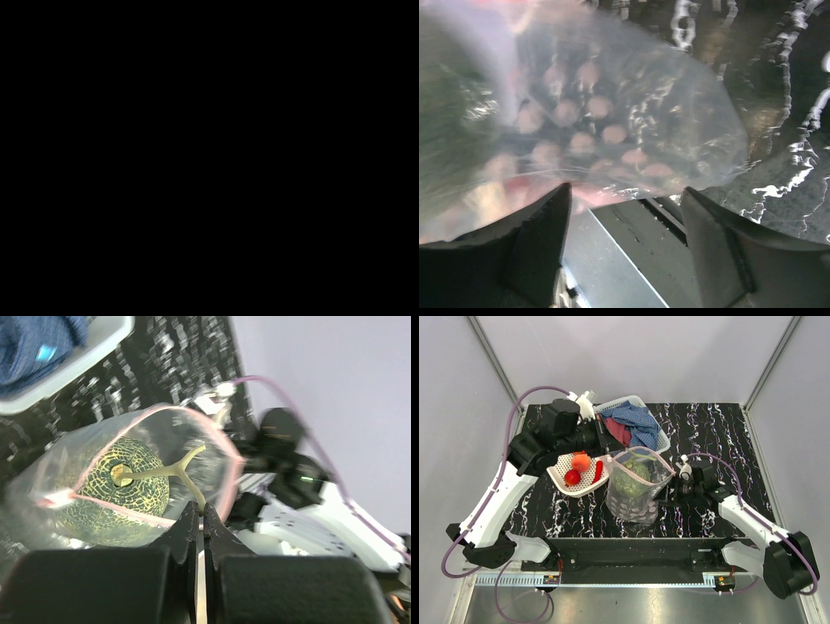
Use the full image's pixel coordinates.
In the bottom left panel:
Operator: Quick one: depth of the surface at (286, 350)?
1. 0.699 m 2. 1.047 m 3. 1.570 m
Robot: 1
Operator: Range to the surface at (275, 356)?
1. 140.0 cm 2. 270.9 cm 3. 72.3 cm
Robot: 3
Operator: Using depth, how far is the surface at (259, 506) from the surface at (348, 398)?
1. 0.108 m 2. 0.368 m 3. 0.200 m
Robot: 2
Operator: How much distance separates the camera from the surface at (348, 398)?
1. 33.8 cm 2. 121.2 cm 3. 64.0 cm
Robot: 3
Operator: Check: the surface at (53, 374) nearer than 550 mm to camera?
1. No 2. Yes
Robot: 2
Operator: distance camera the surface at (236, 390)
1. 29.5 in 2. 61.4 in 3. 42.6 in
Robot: 1
